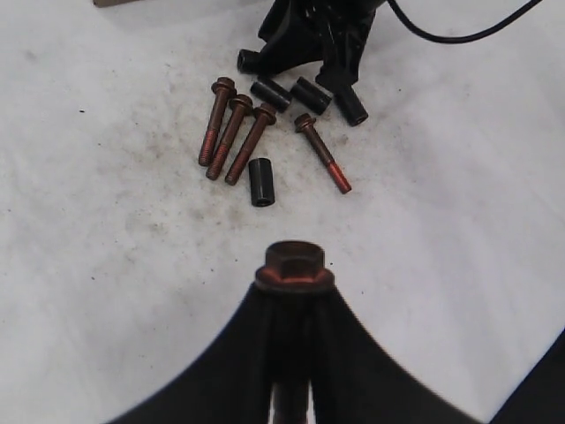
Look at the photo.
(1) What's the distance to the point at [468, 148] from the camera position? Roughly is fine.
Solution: about 431 millimeters
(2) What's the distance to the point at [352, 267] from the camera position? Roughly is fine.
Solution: about 338 millimeters
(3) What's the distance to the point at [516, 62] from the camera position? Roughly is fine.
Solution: about 512 millimeters
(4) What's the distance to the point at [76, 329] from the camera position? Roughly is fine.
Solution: about 258 millimeters
